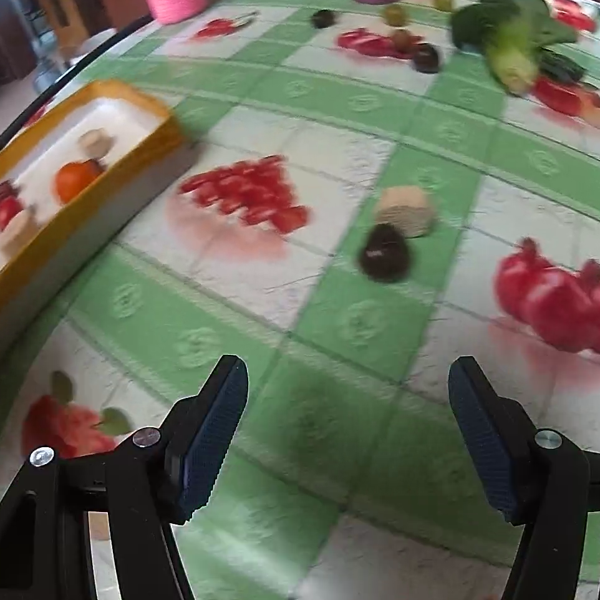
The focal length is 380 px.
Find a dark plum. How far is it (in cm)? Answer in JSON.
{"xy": [385, 253], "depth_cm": 17.6}
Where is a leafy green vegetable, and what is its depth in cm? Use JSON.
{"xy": [509, 39], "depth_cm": 25.4}
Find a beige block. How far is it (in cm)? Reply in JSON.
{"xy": [406, 211], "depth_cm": 18.3}
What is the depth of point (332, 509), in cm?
13.5
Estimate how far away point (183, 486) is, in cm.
6.4
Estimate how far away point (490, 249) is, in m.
0.196
